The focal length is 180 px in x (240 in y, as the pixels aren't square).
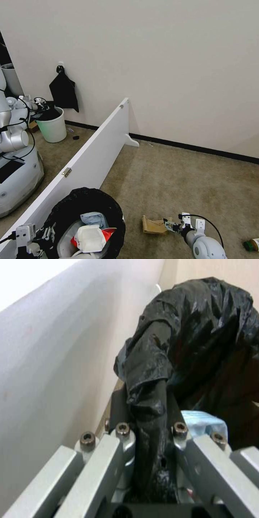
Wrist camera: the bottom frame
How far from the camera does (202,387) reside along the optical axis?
0.663 feet

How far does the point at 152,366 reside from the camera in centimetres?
10.4

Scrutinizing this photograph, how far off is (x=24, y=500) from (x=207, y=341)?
0.534 ft

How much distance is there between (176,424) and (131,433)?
0.03 m

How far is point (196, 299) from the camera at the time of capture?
0.460ft

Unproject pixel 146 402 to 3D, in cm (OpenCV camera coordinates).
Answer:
(0.9, 0.6, 9.8)

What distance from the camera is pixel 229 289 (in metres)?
0.15

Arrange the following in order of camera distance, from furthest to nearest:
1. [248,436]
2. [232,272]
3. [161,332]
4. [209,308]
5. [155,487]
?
[232,272] > [248,436] > [209,308] > [161,332] > [155,487]

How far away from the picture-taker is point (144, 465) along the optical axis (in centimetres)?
9.3

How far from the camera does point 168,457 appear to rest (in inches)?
3.62

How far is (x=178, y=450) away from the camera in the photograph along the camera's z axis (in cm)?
9.2

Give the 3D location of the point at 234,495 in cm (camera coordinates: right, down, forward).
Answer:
(3.7, 2.8, 6.2)

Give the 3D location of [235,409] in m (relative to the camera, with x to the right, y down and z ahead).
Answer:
(0.125, 0.018, 0.211)

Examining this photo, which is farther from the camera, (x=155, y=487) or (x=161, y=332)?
(x=161, y=332)

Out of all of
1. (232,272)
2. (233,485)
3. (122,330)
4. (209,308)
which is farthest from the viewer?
(232,272)

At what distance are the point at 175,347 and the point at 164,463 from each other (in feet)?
0.26

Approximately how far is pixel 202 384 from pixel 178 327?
0.09 metres

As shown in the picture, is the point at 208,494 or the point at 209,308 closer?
the point at 208,494

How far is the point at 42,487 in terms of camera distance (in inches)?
2.59

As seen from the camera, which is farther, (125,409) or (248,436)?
(248,436)

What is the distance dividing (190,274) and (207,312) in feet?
3.17

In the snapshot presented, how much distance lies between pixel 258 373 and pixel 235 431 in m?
0.06

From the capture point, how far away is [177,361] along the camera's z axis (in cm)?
16.5
